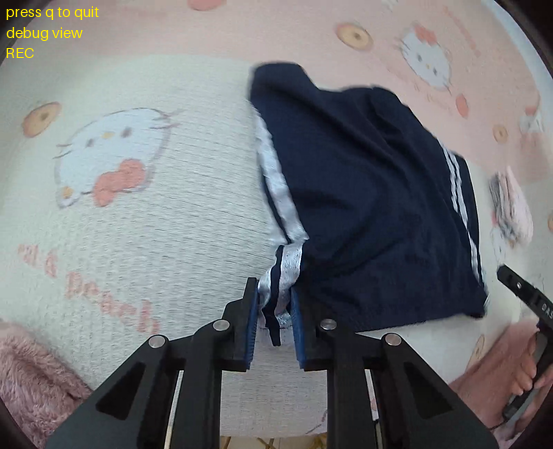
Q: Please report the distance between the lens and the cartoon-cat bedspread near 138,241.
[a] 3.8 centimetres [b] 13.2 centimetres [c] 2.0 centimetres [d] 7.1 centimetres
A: [b] 13.2 centimetres
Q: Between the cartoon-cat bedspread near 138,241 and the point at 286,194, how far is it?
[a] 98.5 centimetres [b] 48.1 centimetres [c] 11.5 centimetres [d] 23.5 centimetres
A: [c] 11.5 centimetres
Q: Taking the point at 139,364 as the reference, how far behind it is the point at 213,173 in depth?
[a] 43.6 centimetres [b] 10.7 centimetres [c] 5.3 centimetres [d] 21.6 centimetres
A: [b] 10.7 centimetres
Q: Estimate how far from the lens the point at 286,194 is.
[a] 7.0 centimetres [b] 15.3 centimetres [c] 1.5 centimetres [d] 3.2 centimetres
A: [b] 15.3 centimetres
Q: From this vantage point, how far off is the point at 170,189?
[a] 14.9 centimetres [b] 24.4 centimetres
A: [a] 14.9 centimetres
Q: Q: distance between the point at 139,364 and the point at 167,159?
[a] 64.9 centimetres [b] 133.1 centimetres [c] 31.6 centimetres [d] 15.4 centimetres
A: [d] 15.4 centimetres
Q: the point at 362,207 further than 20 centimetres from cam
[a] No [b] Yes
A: [a] No
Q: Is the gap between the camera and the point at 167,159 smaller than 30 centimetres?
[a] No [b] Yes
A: [b] Yes
